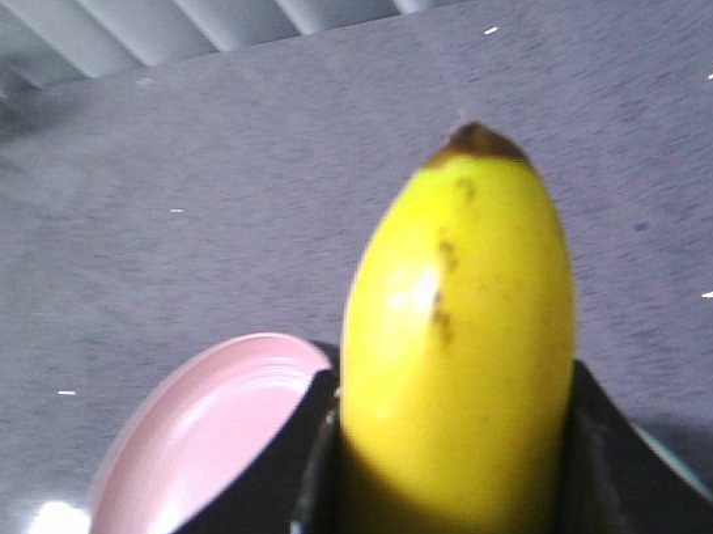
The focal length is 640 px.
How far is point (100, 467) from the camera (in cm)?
47.7
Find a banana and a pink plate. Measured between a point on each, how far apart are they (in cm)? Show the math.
Banana: at (458, 344), depth ≈ 8.0 cm
Pink plate: at (199, 429), depth ≈ 44.2 cm
Offset in the image plane ≈ 19.8 cm
Depth offset = 44.2 − 8.0 = 36.2 cm
Distance = √(offset in the image plane² + depth offset²) = √(19.8² + 36.2²) = 41.3 cm
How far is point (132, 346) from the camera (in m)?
0.55
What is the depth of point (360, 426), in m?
0.09
